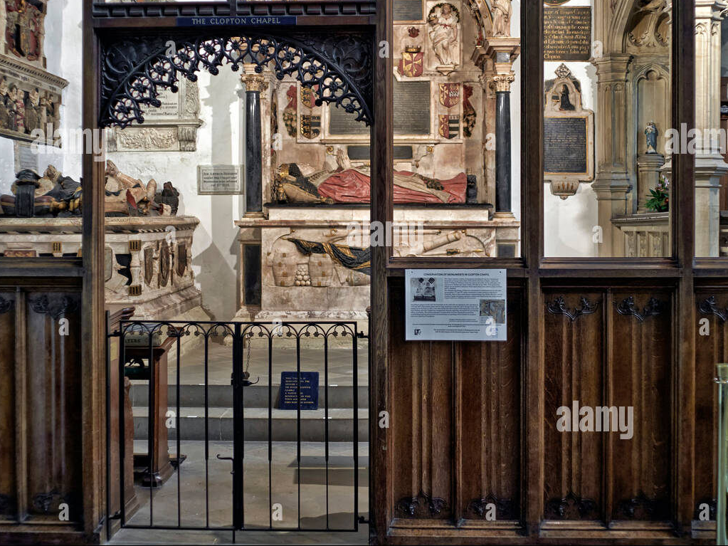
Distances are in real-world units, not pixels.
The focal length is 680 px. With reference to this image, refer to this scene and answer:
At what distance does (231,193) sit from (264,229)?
1.74 metres

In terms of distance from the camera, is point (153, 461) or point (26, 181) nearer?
point (153, 461)

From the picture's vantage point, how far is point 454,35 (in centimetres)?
1010

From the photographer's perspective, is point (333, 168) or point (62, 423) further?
point (333, 168)

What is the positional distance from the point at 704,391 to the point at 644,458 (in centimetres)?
50

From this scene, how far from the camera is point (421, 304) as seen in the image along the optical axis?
3.81 meters

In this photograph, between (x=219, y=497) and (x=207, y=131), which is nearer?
(x=219, y=497)

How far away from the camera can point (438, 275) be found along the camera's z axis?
3.80m

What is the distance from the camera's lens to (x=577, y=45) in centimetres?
1029

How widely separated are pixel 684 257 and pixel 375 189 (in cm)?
174

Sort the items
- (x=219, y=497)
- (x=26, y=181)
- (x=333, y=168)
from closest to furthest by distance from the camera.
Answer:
(x=219, y=497)
(x=26, y=181)
(x=333, y=168)

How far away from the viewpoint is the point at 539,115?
3.73 m

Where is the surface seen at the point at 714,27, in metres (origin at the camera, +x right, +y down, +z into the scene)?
(3.62, -2.54, 6.94)

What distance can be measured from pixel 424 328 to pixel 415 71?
7.23 meters

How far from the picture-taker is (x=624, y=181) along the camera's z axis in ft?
32.7

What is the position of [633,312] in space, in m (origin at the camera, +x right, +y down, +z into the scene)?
(1.52, 0.22, 3.80)

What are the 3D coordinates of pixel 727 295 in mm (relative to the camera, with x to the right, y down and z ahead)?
(2042, 128, 3783)

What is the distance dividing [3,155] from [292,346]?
4.51 m

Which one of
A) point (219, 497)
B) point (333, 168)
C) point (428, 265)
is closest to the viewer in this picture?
point (428, 265)

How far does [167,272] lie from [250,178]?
1663 mm

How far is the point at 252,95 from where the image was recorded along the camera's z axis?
940 cm

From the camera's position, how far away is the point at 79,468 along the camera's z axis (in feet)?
13.1

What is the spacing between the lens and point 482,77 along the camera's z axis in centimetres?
997
